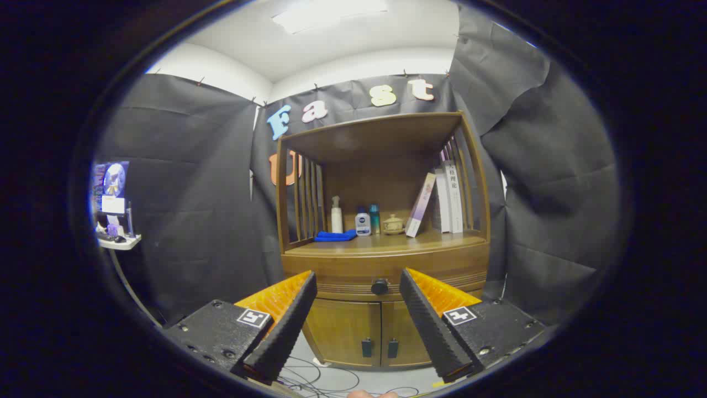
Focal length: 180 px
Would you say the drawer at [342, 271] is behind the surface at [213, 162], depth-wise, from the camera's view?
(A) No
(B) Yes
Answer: (A) No
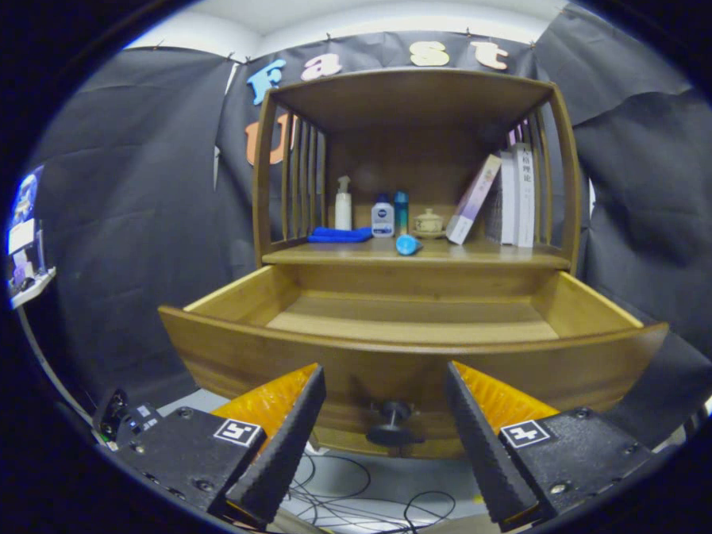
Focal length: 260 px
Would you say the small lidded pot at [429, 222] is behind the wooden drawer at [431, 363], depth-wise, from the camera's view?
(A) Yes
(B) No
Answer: (A) Yes
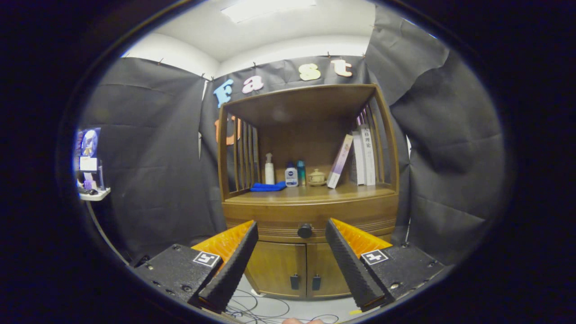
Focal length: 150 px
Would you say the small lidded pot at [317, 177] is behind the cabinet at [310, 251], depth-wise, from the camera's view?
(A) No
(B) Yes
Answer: (B) Yes
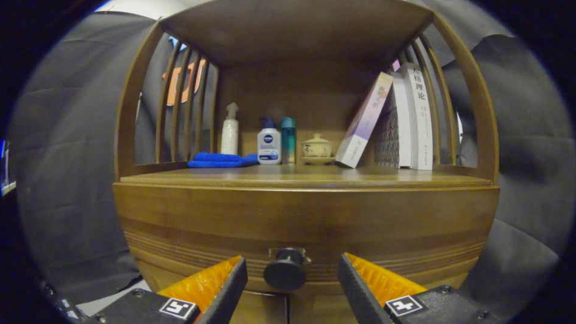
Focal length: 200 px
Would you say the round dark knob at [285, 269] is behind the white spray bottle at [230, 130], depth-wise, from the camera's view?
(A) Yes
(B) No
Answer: (B) No
